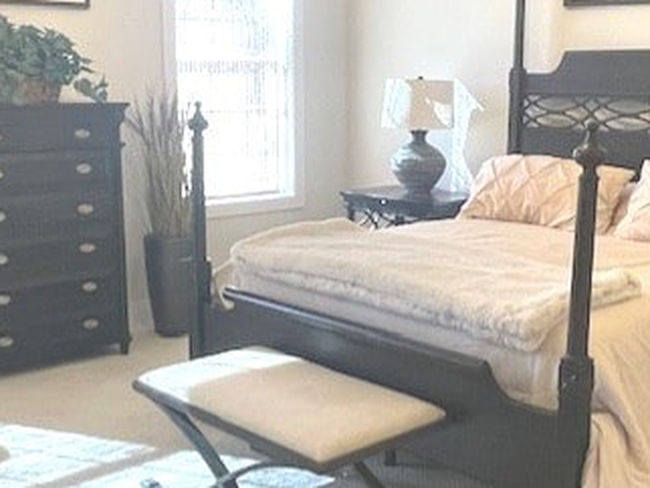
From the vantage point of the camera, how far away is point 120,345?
179 inches

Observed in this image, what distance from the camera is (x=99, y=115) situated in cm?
430

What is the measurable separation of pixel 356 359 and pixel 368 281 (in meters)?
0.25

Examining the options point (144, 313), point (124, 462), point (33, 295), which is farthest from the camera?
point (144, 313)

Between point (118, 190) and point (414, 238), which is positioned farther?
point (118, 190)

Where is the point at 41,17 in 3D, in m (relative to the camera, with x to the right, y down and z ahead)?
(-1.32, -1.07, 4.51)

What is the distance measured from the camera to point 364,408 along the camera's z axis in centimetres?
253

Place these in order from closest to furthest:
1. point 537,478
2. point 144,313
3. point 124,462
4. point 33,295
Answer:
point 537,478 < point 124,462 < point 33,295 < point 144,313

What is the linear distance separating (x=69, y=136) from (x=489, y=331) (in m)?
2.44

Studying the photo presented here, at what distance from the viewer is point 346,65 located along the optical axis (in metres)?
5.74

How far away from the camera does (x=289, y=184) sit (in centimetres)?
561

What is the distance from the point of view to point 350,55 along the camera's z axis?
226 inches

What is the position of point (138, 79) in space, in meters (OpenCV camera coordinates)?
(-0.95, -0.84, 4.88)

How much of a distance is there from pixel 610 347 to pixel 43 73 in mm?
2839

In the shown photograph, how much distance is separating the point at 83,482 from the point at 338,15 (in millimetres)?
3451

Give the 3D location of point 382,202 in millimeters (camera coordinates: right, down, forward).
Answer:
(300, -212, 4766)

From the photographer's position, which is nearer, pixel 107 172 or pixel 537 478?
pixel 537 478

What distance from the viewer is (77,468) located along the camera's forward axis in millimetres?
3231

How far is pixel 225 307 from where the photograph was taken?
3431mm

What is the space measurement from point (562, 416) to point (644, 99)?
2.32m

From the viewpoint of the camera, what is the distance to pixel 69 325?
14.2ft

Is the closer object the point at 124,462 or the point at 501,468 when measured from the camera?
the point at 501,468

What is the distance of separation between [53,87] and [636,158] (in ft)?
8.70
